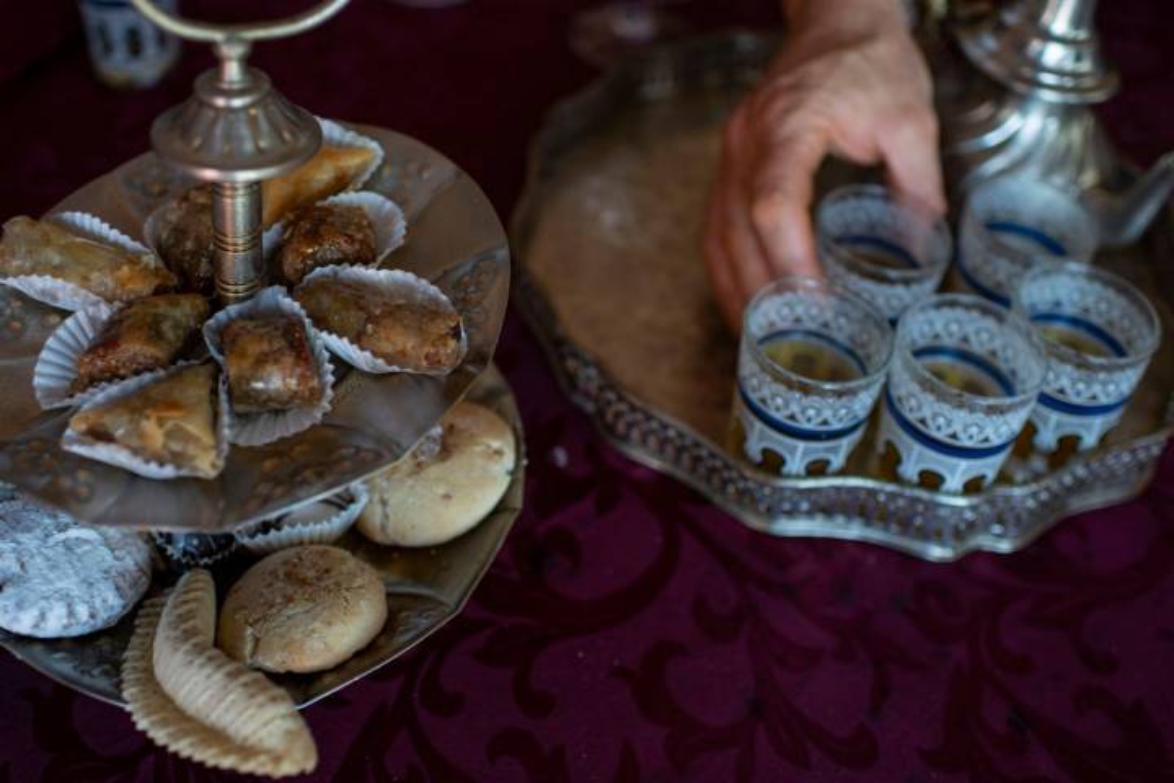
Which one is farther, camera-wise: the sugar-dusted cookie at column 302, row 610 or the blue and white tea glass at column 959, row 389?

the blue and white tea glass

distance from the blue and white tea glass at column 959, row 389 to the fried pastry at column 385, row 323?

26.5 cm

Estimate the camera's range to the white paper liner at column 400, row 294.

58.0 cm

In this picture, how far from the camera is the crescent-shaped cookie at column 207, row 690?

53.4 cm

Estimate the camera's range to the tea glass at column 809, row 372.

71.6 cm

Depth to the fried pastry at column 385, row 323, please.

55.3 cm

